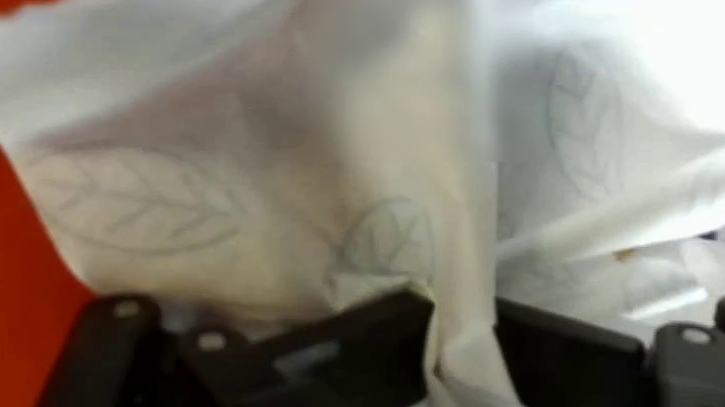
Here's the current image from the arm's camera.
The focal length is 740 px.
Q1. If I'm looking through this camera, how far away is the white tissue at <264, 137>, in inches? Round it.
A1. The depth is 6 in.

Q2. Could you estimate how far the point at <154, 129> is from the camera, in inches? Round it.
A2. It's about 5 in away.

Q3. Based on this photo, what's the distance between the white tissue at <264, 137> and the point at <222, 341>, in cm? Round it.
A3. Looks like 5 cm.

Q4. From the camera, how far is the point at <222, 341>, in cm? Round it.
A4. Somewhere near 11 cm.

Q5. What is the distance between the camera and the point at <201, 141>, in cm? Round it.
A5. About 14 cm.

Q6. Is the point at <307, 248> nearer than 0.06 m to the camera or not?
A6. no

